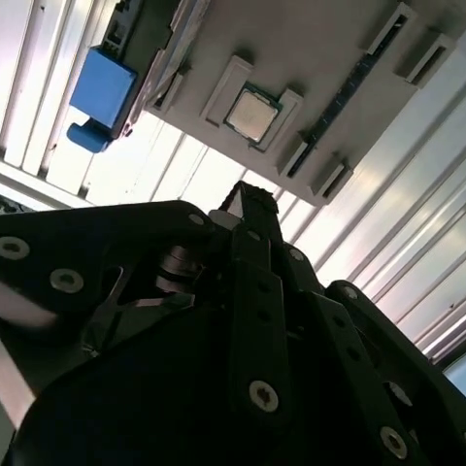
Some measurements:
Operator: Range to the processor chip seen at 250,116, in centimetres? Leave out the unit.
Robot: 30.6
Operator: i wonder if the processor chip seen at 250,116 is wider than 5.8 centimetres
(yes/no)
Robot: No
